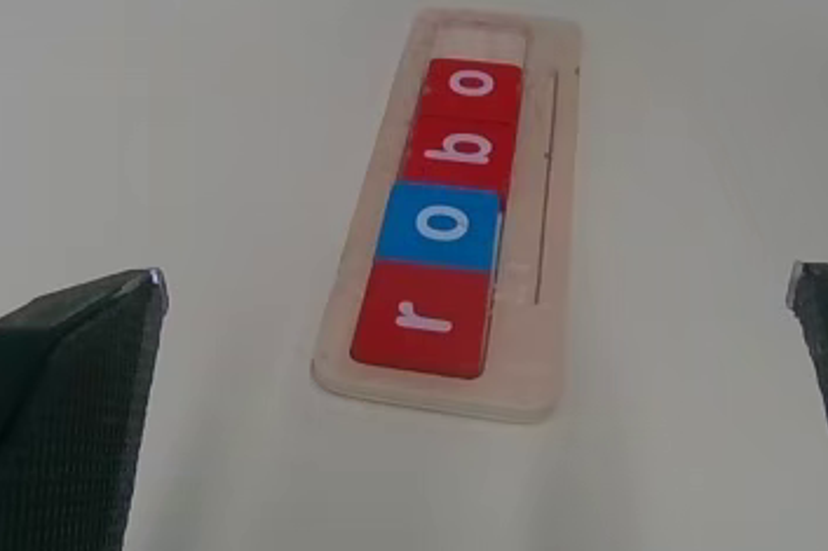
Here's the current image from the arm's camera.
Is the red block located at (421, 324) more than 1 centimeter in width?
yes
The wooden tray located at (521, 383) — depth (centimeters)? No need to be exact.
Approximately 20 centimeters.
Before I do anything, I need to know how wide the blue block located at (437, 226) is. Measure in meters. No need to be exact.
The blue block located at (437, 226): about 0.03 meters.
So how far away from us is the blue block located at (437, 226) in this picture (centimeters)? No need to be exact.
22 centimeters from the camera.
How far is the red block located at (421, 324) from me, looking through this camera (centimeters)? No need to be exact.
Maybe 20 centimeters.
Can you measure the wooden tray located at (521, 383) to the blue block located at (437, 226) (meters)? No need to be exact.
Somewhere around 0.05 meters.
